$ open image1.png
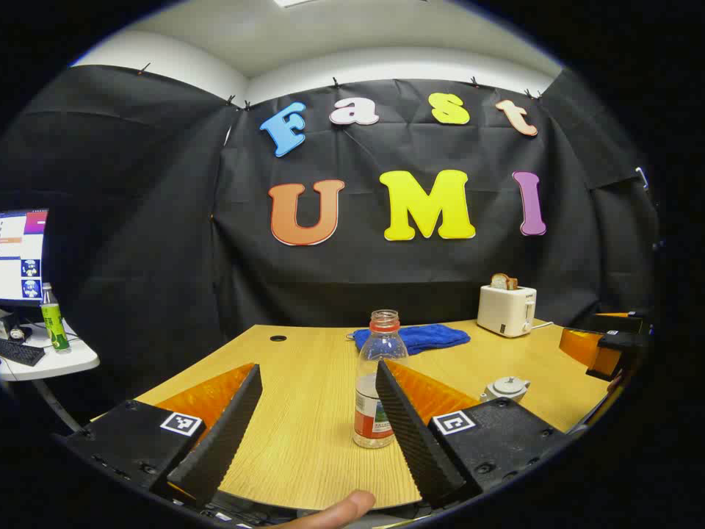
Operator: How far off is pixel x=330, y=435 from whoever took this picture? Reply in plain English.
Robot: Pixel x=330, y=435 sits about 9.2in away.
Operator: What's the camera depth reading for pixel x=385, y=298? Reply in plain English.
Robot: 30.8in.
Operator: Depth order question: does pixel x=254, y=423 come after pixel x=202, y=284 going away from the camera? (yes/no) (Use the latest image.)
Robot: no
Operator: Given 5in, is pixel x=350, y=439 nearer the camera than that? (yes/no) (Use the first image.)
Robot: no
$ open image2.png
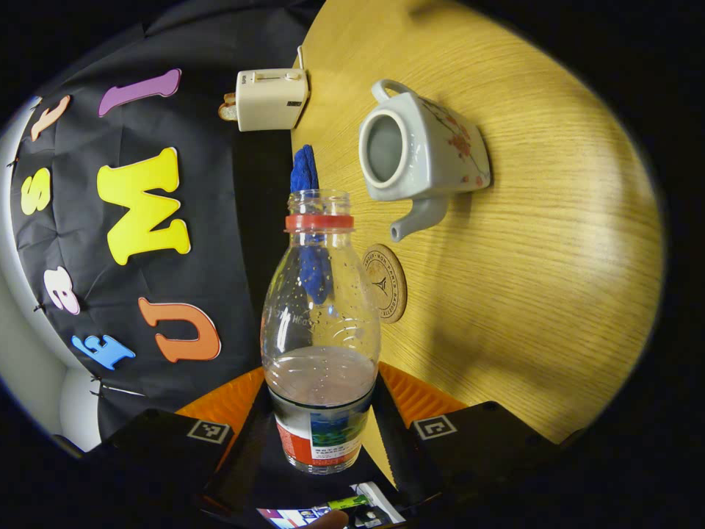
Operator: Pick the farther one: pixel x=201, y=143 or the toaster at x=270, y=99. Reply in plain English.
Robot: It would be pixel x=201, y=143.
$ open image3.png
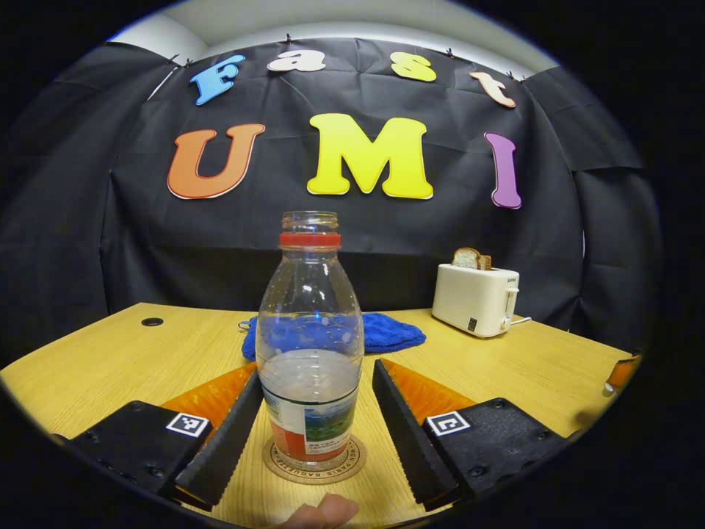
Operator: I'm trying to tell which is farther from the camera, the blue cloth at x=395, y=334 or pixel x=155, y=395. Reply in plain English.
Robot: The blue cloth at x=395, y=334 is further away.
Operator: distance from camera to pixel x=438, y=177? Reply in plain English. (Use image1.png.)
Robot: Somewhere near 30.8in.
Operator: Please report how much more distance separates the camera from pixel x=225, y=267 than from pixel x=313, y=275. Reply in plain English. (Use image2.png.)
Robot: by 19.2in
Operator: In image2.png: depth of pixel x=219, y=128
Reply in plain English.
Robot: 17.9in from the camera.
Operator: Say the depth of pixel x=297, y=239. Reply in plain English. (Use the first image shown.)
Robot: Roughly 31.6in from the viewpoint.
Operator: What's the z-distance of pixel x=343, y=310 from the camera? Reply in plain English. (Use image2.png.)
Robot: Around 3.6in.
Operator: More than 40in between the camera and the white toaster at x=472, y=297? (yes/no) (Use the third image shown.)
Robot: no
